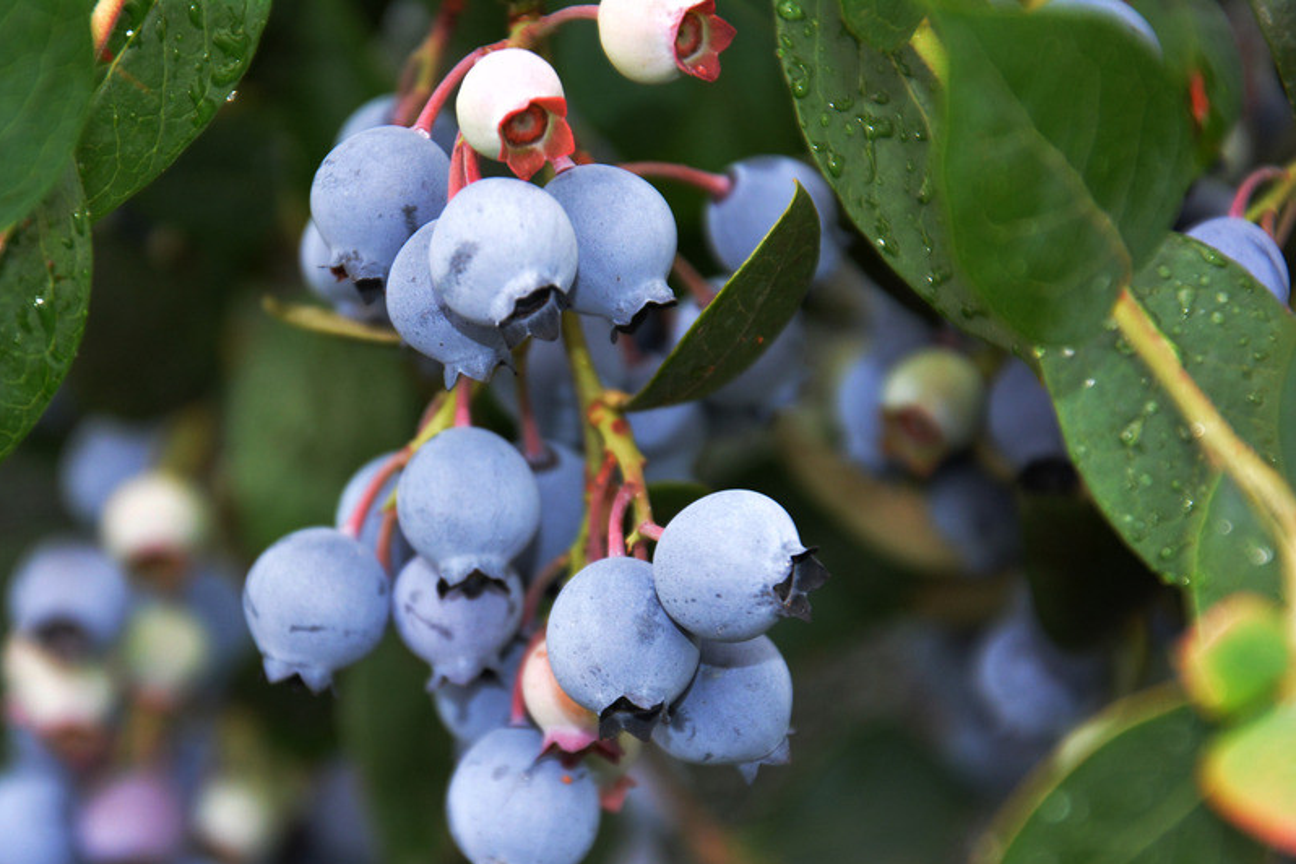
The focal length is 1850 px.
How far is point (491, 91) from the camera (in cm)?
17.0
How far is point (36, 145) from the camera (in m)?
0.175
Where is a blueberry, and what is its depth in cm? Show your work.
Position in the image: (617, 645)
Endpoints: (590, 564), (648, 730)
Span in the image = sqrt((648 - 590)^2 + (730 - 564)^2) = 176 px
Physical span ≈ 1.6 cm
Depth = focal length * physical span / span in the image = 1850 * 1.6 / 176 = 16.8 cm
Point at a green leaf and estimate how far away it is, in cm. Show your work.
Position in the image: (1150, 421)
Endpoints: (1123, 538), (1223, 259)
Span in the image = sqrt((1223 - 1123)^2 + (538 - 259)^2) = 296 px
Physical span ≈ 2.8 cm
Depth = focal length * physical span / span in the image = 1850 * 2.8 / 296 = 17.5 cm
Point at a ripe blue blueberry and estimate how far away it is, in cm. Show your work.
Position in the image: (734, 565)
Endpoints: (655, 564), (825, 570)
Span in the image = sqrt((825 - 655)^2 + (570 - 564)^2) = 170 px
Physical span ≈ 1.5 cm
Depth = focal length * physical span / span in the image = 1850 * 1.5 / 170 = 16.3 cm
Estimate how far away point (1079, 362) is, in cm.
17.5
